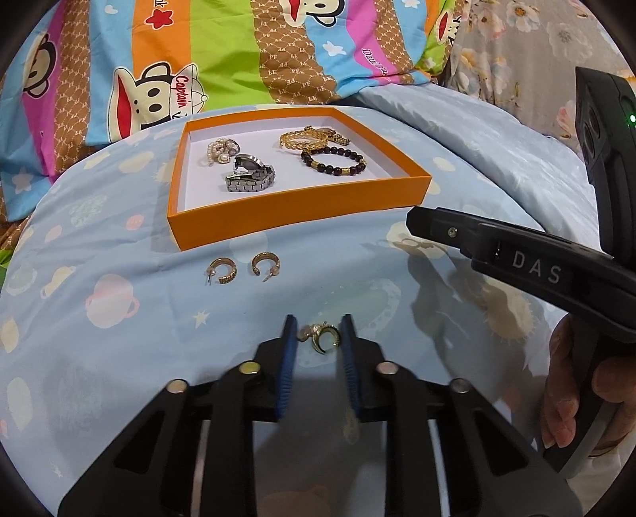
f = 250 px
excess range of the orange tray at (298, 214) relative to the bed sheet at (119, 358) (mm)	68
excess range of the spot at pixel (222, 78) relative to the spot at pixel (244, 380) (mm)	311
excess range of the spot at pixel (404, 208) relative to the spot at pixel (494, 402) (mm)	104
